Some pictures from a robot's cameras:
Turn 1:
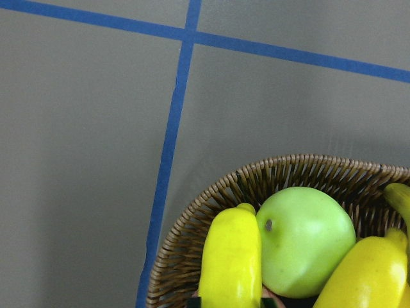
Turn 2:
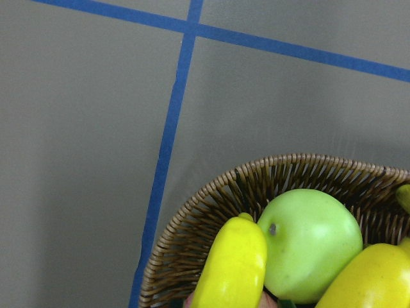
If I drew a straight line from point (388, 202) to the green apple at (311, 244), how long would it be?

Around 7.9 cm

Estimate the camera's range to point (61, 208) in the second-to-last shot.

Around 25.0 cm

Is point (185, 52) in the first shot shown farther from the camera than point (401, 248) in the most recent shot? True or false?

True

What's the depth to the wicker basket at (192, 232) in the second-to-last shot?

Around 22.2 cm

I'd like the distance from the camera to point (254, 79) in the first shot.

Around 24.9 cm

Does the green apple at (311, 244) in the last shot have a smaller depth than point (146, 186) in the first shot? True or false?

True

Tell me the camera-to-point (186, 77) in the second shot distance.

Around 24.2 cm

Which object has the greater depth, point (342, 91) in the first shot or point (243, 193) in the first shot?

Point (342, 91) in the first shot

